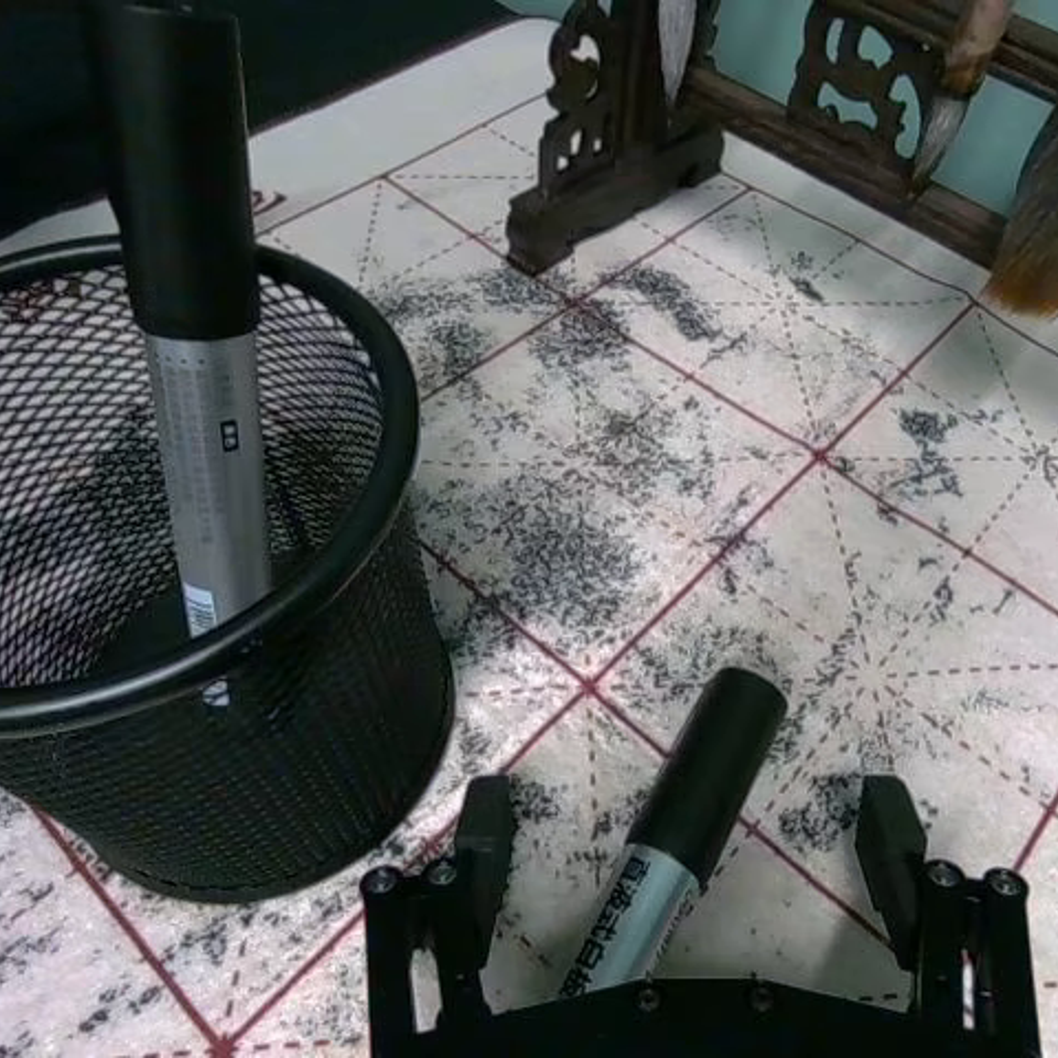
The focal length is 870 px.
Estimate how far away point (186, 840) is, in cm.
14.2
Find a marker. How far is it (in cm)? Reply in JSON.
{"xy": [677, 838], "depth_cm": 17.0}
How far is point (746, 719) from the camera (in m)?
0.19
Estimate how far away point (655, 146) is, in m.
0.29
